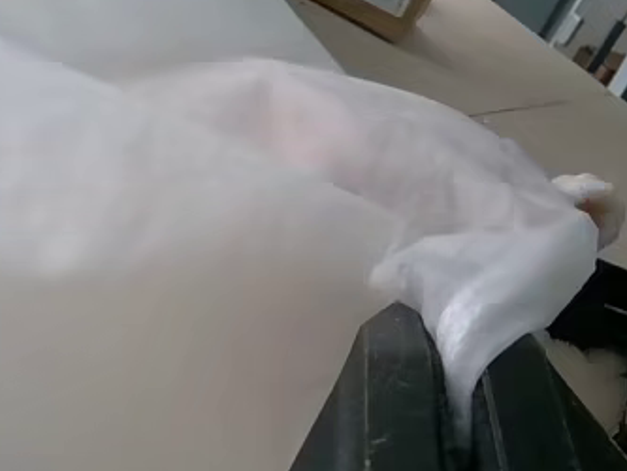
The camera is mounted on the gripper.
Depth-wise, how much farther is the spot at (452,63) than the spot at (466,243)? Tell me briefly.
Roughly 17.6 inches.

How far away from the viewer does the spot at (522,398) sit? Tell me briefly.
It's about 2.7 inches away.

Is the spot at (411,456) more distant from the camera than 1 inch?
Yes.

